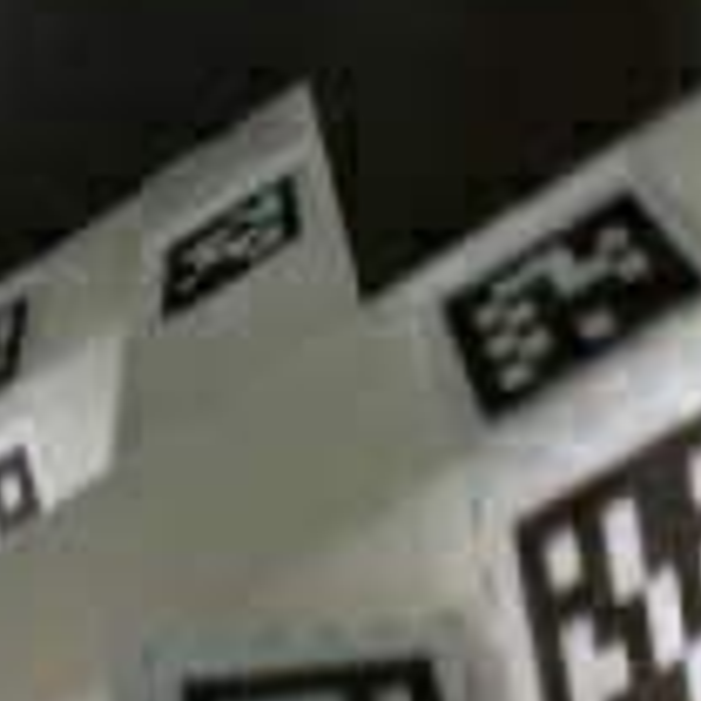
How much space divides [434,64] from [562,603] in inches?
3.84

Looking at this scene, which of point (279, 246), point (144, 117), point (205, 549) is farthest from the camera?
point (144, 117)

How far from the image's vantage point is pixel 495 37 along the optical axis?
18.5cm

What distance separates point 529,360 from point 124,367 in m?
0.059

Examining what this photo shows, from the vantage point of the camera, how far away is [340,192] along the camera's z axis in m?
0.186

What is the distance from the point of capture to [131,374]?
13.6 centimetres

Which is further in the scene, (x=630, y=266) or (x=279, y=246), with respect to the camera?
(x=279, y=246)

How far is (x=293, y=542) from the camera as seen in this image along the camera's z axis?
0.095 m

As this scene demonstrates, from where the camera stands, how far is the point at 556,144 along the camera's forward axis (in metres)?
0.189

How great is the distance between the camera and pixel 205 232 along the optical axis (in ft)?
0.514

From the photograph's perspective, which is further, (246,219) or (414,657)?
(246,219)

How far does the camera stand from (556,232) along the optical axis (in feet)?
0.365

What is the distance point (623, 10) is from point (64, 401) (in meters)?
0.101

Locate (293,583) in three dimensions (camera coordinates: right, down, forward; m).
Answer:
(-0.005, 0.012, 0.093)

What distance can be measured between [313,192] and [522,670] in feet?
0.219

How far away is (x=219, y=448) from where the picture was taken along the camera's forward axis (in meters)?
0.107

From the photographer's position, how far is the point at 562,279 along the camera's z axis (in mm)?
106

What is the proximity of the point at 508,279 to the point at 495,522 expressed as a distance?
20 millimetres

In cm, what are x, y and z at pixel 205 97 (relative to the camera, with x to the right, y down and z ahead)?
(-2.5, -2.4, 18.0)

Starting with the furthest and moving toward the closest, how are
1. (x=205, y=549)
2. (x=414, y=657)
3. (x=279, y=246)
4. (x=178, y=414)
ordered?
1. (x=279, y=246)
2. (x=178, y=414)
3. (x=205, y=549)
4. (x=414, y=657)

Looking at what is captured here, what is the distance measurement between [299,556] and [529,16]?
106 millimetres

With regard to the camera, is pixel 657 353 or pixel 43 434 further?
pixel 43 434

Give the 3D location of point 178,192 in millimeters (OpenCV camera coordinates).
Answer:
(-28, -14, 171)
